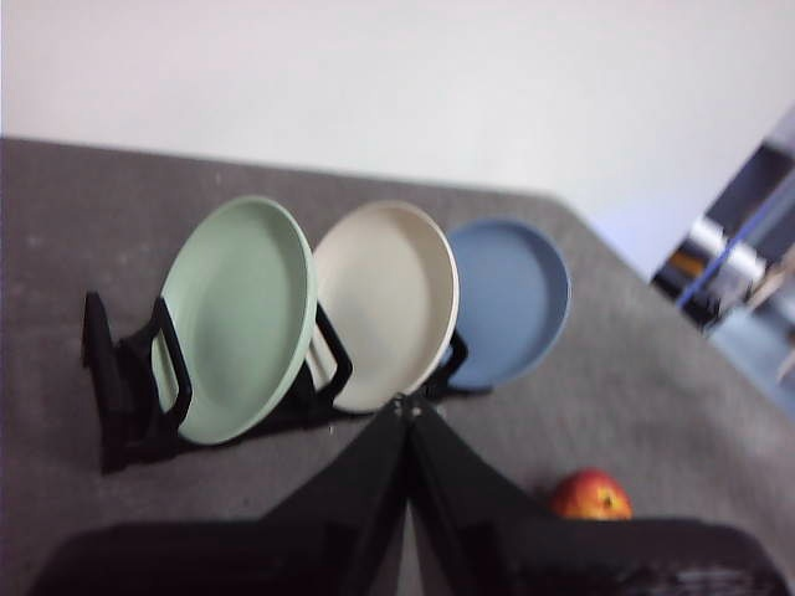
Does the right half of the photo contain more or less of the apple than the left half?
more
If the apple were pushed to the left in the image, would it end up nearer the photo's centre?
yes
